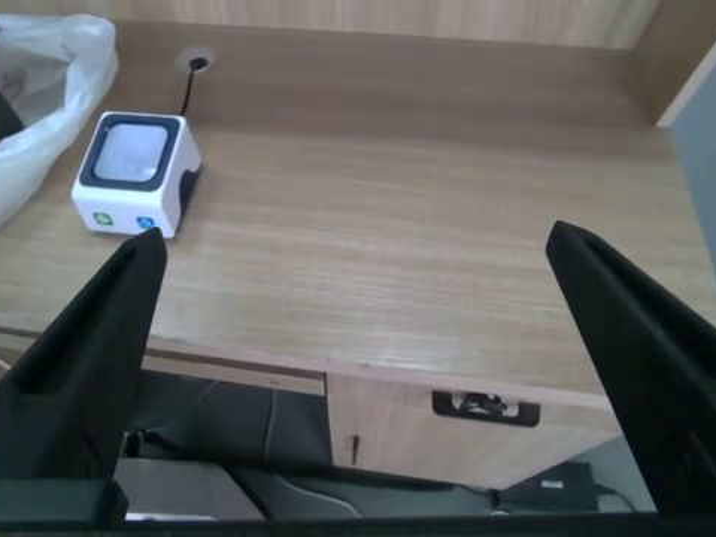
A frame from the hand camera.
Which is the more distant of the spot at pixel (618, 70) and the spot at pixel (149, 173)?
spot at pixel (618, 70)
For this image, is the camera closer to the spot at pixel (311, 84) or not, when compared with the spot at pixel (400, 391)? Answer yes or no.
No
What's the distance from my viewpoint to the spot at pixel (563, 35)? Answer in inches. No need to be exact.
26
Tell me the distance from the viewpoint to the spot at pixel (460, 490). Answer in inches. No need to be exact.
41
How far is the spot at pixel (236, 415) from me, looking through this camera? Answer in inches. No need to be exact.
43
